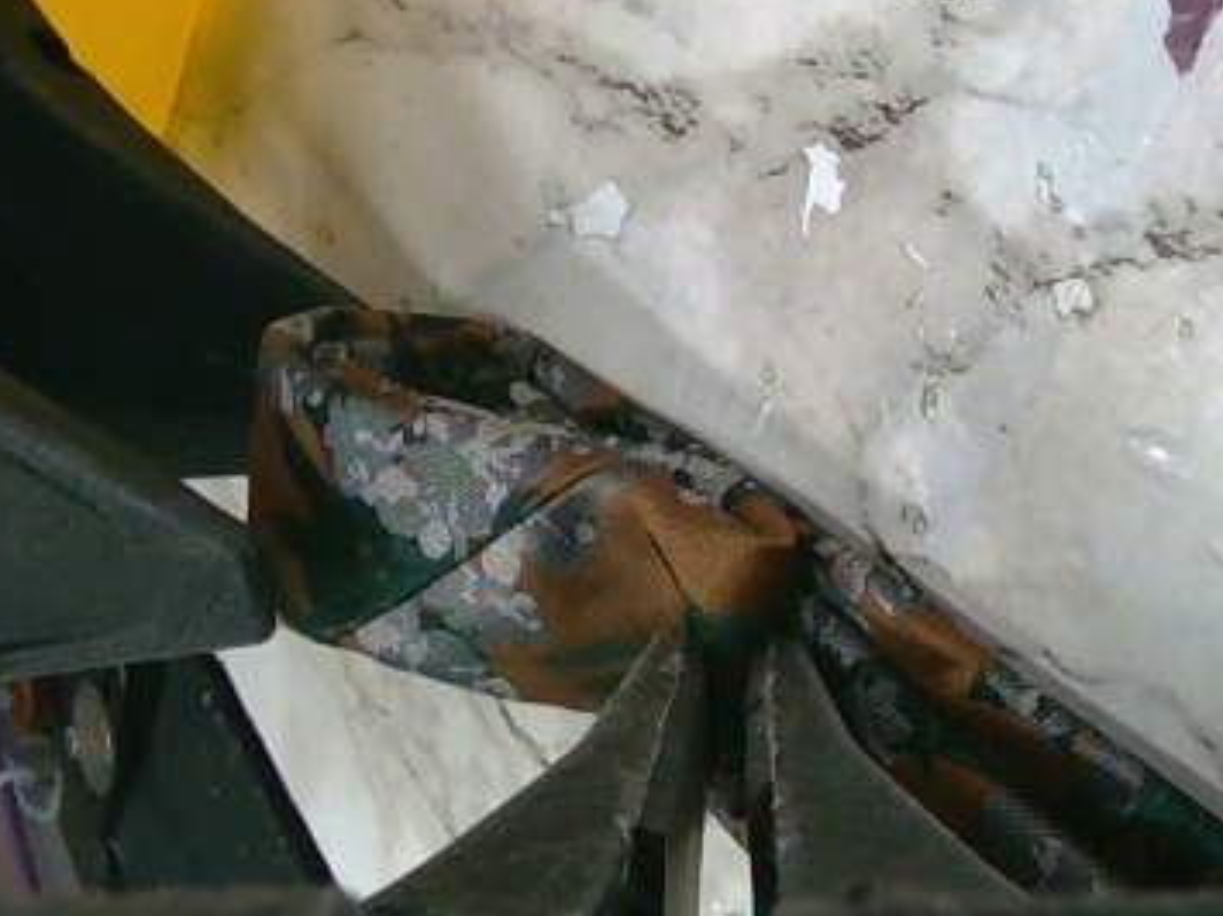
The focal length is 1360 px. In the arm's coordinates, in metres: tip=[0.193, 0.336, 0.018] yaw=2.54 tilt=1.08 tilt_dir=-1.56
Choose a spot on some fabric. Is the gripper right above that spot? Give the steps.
Fabric: pixel (477, 514)
Going straight down, the gripper lands at: (800, 655)
Offset right in the picture ~ -0.020 m
Offset up in the picture ~ 0.017 m
Picture right, in the arm's axes = (cos(yaw), sin(yaw)) = (cos(2.54), sin(2.54)) = (-0.824, 0.566)
Picture up, in the arm's axes = (-sin(yaw), cos(yaw)) = (-0.566, -0.824)
Move = offset right * picture right + offset up * picture up = -0.020 * (-0.824, 0.566) + 0.017 * (-0.566, -0.824) = (0.007, -0.025) m
New position = tip + move = (0.193, 0.336) + (0.007, -0.025) = (0.200, 0.311) m
Length of the move = sqrt(0.007**2 + (-0.025)**2) = 0.026 m
Lined up (within 0.02 m)? 0.026 >= 0.02, so no
